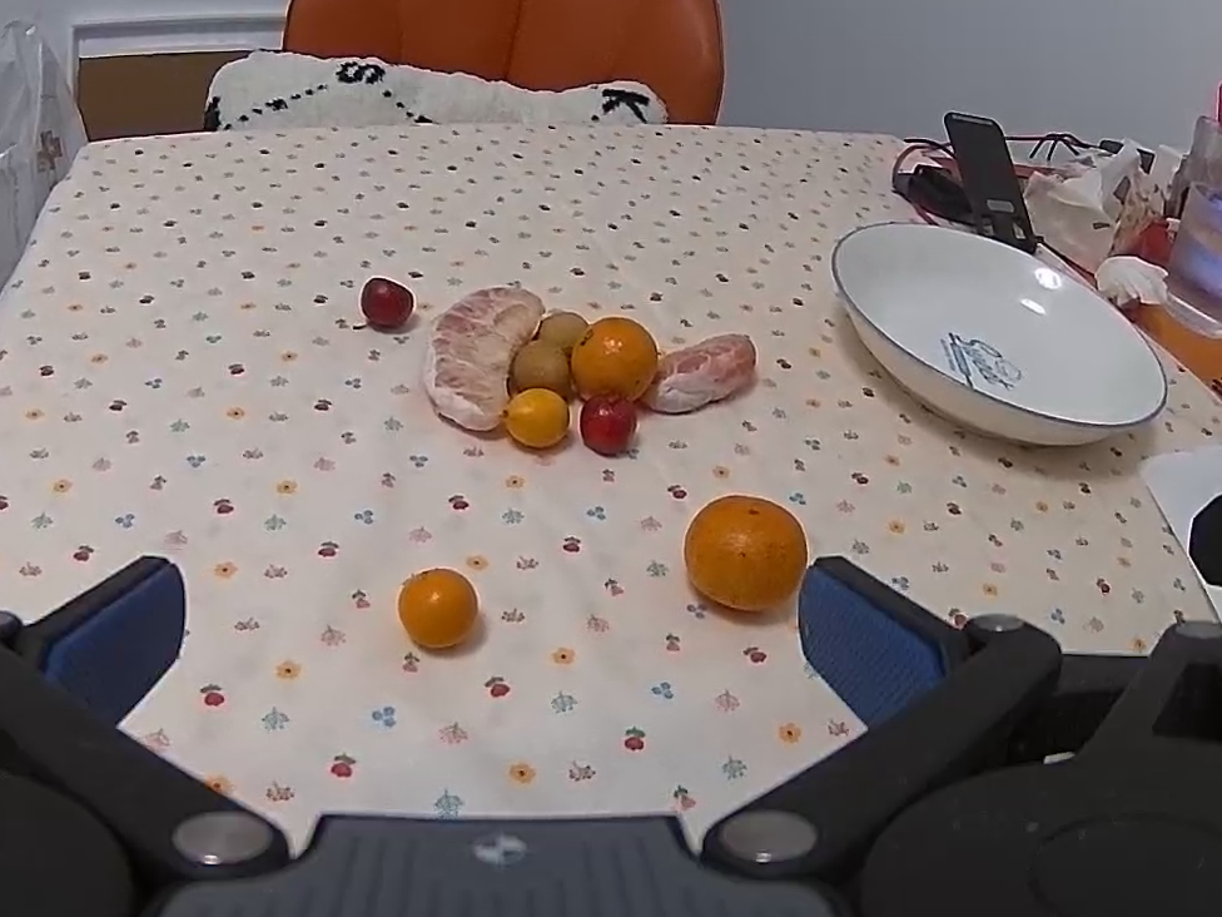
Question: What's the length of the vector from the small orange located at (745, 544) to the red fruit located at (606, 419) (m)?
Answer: 0.093 m

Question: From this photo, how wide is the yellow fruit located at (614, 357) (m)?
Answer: 0.037 m

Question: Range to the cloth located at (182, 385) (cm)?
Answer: 39.0 cm

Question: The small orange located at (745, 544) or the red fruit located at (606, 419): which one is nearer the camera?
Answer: the small orange

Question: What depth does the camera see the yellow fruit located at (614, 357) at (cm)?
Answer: 39.1 cm

